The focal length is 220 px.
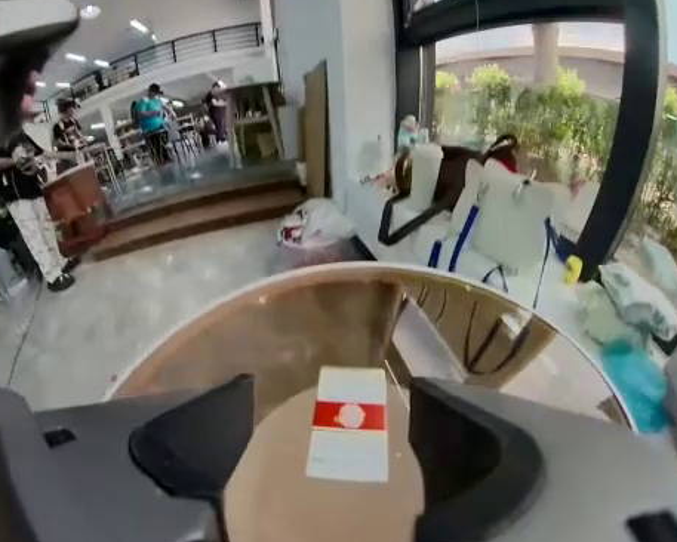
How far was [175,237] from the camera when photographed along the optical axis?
1385 millimetres

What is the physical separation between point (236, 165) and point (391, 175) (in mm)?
1875

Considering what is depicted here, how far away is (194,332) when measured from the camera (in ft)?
0.845

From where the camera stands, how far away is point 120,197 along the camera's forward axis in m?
1.647

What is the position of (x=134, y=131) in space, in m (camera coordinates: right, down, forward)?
(-3.212, -2.253, 2.380)

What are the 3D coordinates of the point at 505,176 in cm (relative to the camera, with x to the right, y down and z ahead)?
(32.8, -18.2, 36.4)

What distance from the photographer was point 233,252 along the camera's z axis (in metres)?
1.269

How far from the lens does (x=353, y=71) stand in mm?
751

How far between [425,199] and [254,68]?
191.7 centimetres

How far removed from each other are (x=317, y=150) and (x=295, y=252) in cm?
93.7

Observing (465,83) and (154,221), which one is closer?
(465,83)

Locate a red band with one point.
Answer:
[350, 422]

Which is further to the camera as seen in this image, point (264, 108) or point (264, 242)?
point (264, 108)

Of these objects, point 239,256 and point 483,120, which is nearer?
point 483,120

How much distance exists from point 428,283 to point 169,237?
5.695 ft

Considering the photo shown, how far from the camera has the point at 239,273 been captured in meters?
1.133

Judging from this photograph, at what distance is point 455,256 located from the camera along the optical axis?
0.476 meters

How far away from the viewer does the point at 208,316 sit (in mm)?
270
